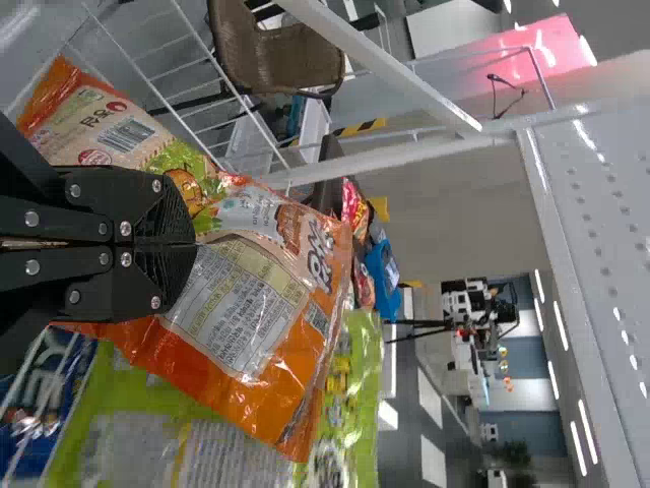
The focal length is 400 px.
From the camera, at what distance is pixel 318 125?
2.272 meters

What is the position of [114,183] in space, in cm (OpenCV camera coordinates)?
(-6.6, -1.8, 12.2)

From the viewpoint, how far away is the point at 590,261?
285mm

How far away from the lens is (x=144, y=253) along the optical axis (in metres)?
0.136

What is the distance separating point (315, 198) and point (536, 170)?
0.934m

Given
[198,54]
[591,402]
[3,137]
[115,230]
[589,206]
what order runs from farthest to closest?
[198,54] → [589,206] → [591,402] → [115,230] → [3,137]

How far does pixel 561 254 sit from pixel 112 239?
29.4 centimetres

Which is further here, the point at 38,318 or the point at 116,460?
the point at 116,460

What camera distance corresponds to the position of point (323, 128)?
233.4 centimetres

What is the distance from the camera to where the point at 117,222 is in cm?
12.3

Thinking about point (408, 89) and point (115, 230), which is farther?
point (408, 89)

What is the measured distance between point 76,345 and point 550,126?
1.520 feet

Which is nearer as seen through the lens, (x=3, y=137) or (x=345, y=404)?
(x=3, y=137)

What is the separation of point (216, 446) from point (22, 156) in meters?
0.233

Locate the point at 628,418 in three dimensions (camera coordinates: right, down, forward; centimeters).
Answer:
(17.2, 10.2, 22.9)

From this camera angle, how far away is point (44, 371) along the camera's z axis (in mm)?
327

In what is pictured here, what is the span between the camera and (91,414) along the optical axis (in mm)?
286

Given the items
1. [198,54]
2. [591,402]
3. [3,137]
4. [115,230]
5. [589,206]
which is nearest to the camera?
[3,137]

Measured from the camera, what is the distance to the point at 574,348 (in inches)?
10.14

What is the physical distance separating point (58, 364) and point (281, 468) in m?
0.211

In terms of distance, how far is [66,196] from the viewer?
0.106m

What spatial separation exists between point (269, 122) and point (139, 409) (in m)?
2.696

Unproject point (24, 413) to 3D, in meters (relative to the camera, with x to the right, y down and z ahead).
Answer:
(-0.241, 0.136, 0.314)
